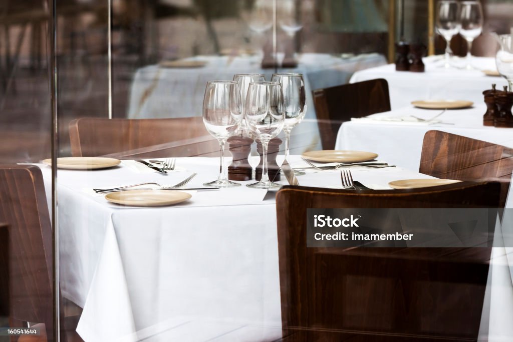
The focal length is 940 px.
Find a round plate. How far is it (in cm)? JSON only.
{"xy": [148, 198], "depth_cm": 184.6}
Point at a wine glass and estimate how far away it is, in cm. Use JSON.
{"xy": [264, 120], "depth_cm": 185.0}
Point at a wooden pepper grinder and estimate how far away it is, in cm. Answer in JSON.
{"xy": [270, 159], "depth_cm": 185.7}
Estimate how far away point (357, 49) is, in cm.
189.8
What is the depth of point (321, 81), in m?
1.914
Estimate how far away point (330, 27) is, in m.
1.888
